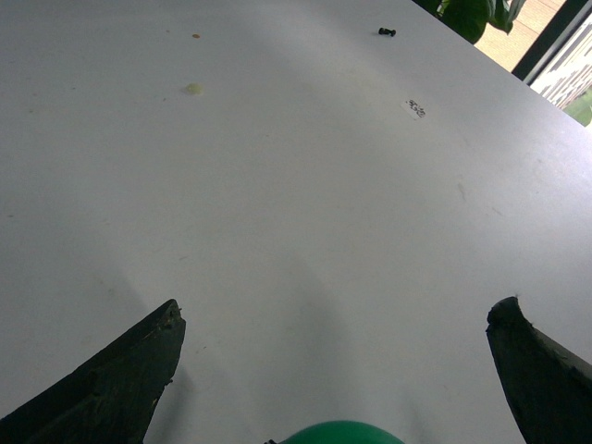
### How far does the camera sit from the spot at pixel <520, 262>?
20.3 centimeters

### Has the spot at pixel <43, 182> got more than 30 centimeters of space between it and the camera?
nope

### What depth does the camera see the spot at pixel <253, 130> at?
20.8 centimeters

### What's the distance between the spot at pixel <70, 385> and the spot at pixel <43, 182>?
11.9 centimeters

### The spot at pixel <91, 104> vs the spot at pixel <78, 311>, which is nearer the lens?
the spot at pixel <78, 311>

